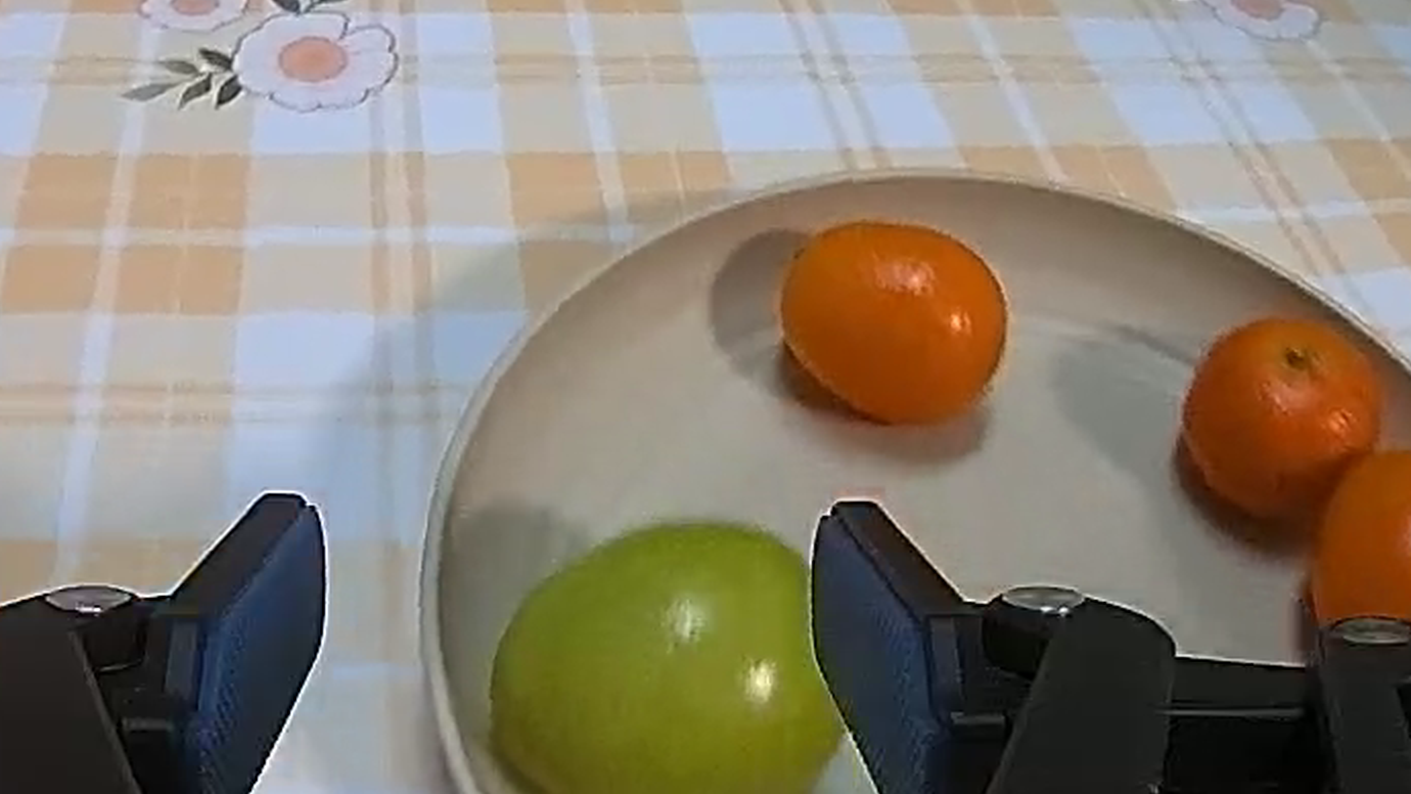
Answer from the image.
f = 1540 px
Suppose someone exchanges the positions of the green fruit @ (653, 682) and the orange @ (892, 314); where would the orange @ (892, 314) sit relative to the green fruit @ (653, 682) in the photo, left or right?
left

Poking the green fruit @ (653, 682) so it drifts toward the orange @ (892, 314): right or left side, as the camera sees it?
left

